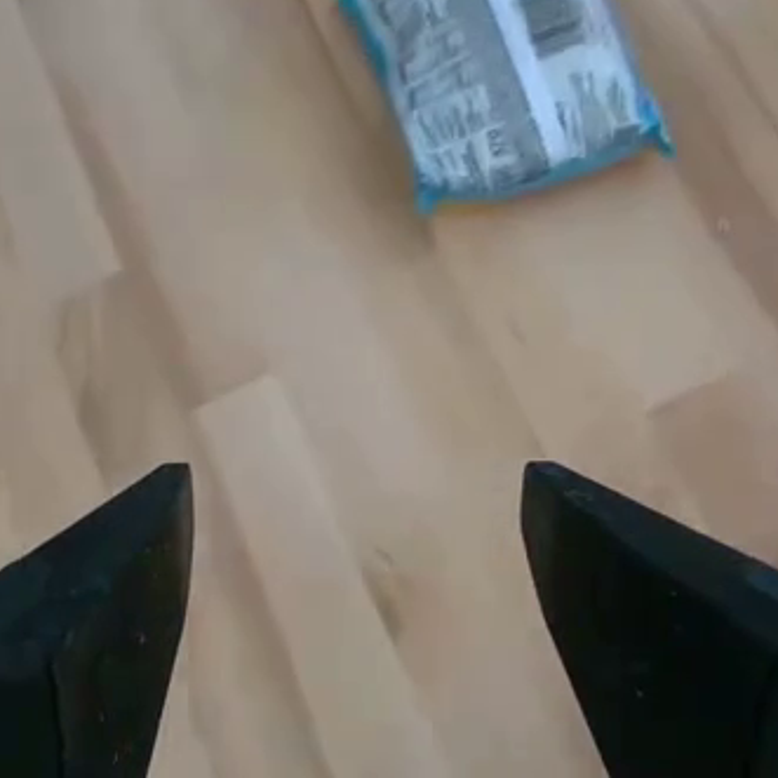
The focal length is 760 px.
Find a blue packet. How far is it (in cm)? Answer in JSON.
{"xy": [492, 36], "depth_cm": 32.7}
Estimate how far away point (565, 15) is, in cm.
32.3
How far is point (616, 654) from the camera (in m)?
0.081
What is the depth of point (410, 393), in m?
0.340
